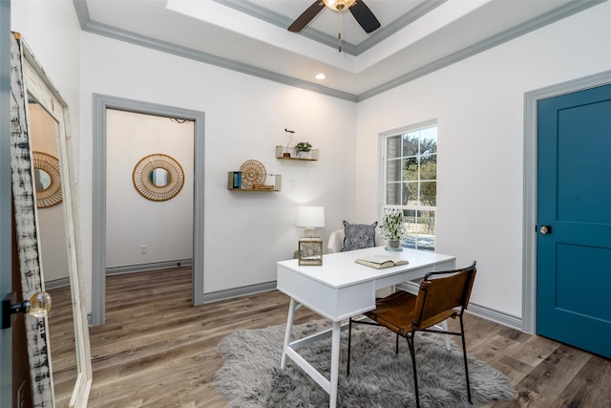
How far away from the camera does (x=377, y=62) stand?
3412 millimetres

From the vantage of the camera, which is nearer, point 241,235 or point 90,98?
point 90,98

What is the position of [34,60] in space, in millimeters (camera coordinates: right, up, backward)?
(-1105, 585, -1202)

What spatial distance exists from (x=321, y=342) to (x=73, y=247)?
1854 millimetres

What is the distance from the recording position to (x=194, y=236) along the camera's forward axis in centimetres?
327

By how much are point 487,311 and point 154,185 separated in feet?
16.1

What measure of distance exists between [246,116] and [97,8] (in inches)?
63.4

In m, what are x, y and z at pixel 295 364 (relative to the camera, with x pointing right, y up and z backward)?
(-0.07, -1.15, -2.11)

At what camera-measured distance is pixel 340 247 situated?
3.80 m

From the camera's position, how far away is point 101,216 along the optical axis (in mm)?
2766

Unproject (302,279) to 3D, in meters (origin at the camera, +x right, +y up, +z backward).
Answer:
(-0.02, -0.46, -1.79)

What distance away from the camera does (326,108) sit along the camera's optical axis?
13.9 feet

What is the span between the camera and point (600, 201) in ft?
7.47

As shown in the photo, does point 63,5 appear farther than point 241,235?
No

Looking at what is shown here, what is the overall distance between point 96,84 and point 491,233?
4.03 meters

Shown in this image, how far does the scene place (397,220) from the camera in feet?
7.82

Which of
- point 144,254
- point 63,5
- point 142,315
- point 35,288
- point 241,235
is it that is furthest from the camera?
point 144,254

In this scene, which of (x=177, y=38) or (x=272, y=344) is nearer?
(x=272, y=344)

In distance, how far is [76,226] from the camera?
1846 mm

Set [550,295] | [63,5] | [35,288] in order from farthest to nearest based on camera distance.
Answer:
[550,295], [63,5], [35,288]

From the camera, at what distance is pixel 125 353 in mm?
2279

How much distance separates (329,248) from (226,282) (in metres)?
1.30

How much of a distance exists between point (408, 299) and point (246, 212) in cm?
215
